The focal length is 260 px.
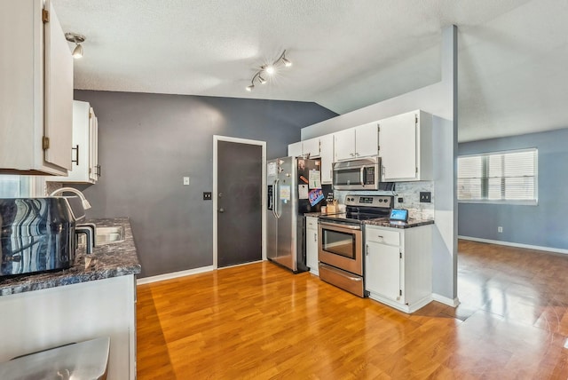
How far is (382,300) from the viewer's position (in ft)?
9.01

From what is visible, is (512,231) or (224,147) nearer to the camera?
(224,147)

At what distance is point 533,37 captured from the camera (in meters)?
2.52

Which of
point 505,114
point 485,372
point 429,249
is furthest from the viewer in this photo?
point 505,114

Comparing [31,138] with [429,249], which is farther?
[429,249]

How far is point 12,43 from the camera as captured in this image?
2.80 ft

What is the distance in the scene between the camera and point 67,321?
41.1 inches

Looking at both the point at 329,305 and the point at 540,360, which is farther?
the point at 329,305

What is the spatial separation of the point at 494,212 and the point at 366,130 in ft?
14.1

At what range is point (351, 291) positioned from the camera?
2.95 metres

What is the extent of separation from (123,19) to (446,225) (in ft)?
11.3

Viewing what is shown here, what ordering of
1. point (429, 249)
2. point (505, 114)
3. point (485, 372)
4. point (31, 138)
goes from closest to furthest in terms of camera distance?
point (31, 138) → point (485, 372) → point (429, 249) → point (505, 114)

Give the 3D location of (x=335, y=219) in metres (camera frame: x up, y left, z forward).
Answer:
(-0.36, -0.63, 3.17)

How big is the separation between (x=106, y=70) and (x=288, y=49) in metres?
1.93

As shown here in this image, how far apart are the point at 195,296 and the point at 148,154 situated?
1.94 meters

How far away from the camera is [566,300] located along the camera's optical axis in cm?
275

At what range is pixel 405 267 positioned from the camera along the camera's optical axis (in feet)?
8.29

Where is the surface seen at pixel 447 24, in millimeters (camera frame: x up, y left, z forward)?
(1593, -1576, 2486)

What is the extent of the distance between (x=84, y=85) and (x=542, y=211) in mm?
7571

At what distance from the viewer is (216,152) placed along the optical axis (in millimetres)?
3895

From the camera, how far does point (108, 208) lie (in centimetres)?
321

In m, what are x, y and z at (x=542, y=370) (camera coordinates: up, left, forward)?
(-1.21, -1.74, 1.73)

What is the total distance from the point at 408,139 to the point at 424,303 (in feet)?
5.68
